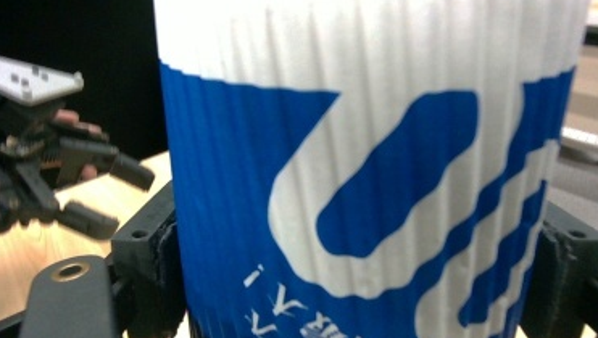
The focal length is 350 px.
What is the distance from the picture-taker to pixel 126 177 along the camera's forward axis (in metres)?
0.349

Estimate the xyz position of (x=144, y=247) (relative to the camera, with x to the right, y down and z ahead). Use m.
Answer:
(-0.029, 0.014, 0.065)

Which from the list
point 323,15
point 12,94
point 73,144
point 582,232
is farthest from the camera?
point 73,144

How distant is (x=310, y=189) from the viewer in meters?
0.046

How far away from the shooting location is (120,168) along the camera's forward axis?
0.346m

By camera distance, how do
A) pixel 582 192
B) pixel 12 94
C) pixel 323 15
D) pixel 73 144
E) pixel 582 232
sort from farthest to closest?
pixel 582 192
pixel 73 144
pixel 12 94
pixel 582 232
pixel 323 15

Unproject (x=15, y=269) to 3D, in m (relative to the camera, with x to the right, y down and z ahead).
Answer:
(-0.318, 0.113, 0.398)

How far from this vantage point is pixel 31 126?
27.4cm

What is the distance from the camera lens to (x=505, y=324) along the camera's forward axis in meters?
0.062

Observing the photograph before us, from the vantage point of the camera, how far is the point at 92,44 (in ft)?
3.350

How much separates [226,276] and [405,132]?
0.035m

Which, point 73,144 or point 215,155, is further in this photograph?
point 73,144

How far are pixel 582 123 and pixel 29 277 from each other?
1563 millimetres

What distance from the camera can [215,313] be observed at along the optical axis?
0.061 metres

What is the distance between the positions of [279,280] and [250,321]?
0.43 inches

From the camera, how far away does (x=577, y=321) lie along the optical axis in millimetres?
67

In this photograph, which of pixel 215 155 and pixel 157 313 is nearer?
pixel 215 155

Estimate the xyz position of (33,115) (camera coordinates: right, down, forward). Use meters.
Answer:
(-0.202, -0.041, 0.269)

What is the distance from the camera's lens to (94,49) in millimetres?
1027

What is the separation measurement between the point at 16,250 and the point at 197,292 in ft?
1.595

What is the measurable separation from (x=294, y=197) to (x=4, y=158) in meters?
0.311

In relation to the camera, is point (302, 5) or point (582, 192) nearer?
point (302, 5)

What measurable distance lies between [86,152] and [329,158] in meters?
0.341
